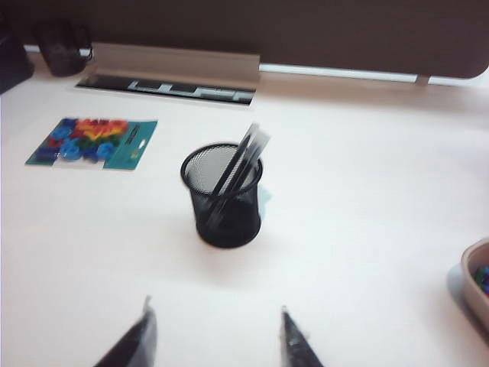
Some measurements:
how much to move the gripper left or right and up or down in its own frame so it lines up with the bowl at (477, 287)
right by 21.9 cm; down by 17.2 cm

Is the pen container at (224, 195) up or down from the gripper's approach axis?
down

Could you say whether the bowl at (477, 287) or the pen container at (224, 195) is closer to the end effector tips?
the pen container

